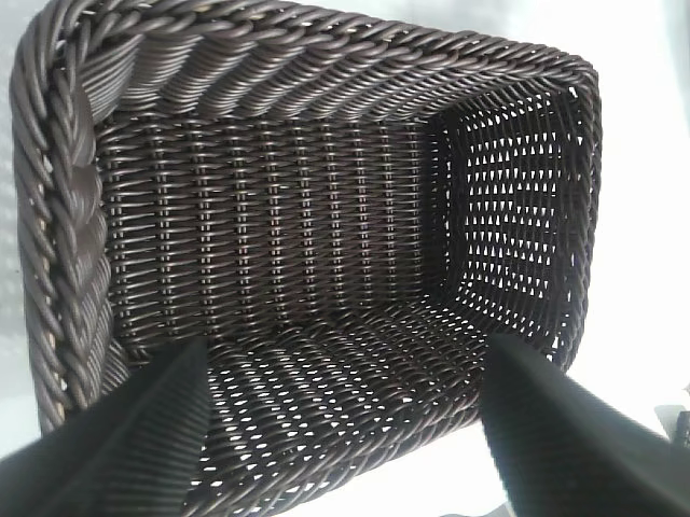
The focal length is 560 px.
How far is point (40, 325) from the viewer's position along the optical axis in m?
0.167

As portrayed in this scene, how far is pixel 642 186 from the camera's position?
57.0 cm

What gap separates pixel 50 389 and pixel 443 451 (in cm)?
35.5

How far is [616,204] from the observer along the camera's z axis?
1.793 ft

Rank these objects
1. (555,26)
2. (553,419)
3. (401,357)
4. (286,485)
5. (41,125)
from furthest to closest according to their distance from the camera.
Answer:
(555,26) > (401,357) > (286,485) > (41,125) > (553,419)

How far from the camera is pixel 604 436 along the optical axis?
0.079 metres

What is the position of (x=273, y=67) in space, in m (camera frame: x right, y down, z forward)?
(-0.031, -0.070, 0.220)

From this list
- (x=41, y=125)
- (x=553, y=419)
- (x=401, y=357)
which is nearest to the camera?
(x=553, y=419)

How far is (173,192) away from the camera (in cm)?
27.1

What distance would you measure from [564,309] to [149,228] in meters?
0.225

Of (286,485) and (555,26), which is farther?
(555,26)

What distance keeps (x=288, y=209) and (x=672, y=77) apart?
48.0 cm

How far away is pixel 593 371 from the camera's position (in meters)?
0.559

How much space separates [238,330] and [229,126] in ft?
0.352

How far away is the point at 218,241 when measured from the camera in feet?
0.944

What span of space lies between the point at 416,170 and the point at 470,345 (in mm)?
114

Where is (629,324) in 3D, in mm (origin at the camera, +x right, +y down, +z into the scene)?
(290, 85, 587)

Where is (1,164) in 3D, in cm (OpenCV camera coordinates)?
(-15.6, -3.6, 25.0)

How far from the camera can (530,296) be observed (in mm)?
330

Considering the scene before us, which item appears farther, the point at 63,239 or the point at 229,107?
the point at 229,107

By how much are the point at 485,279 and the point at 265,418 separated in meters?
0.172

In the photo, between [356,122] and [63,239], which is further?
[356,122]

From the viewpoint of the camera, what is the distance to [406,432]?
10.00 inches
